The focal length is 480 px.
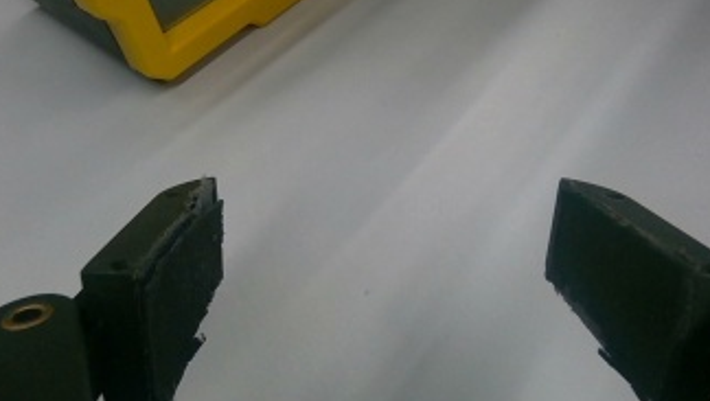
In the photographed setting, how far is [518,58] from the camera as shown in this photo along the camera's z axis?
26.2 cm

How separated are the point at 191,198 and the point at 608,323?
0.254 feet

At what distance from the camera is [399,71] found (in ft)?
0.855

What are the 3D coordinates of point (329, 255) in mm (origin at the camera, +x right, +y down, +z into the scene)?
(-11, 23, 204)

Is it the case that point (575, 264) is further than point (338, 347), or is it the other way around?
point (338, 347)

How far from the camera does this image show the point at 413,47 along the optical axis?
270 millimetres

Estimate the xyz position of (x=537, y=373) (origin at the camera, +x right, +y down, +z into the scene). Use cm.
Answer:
(6.6, 6.2, 17.5)

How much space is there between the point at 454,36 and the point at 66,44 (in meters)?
0.237

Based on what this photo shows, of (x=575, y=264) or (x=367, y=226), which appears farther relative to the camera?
(x=367, y=226)

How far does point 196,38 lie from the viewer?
249mm

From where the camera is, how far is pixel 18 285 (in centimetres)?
20.2

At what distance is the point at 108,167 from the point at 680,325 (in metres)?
0.239

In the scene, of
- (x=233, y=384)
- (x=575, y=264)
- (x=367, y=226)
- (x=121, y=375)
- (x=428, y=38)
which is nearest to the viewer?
(x=121, y=375)

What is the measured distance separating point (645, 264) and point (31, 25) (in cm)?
36.0

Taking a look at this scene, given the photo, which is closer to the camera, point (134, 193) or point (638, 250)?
point (638, 250)

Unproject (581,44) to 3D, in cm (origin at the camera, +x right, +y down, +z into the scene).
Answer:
(12.7, -8.8, 26.5)

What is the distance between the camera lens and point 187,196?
8.6cm

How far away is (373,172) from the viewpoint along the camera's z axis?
0.225m

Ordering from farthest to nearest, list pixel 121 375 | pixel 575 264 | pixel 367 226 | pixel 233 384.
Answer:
1. pixel 367 226
2. pixel 233 384
3. pixel 575 264
4. pixel 121 375

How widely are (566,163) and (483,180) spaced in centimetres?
4.1

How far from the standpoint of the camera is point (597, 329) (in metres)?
0.090

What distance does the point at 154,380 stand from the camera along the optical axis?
0.070 m

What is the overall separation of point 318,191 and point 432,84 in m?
0.089
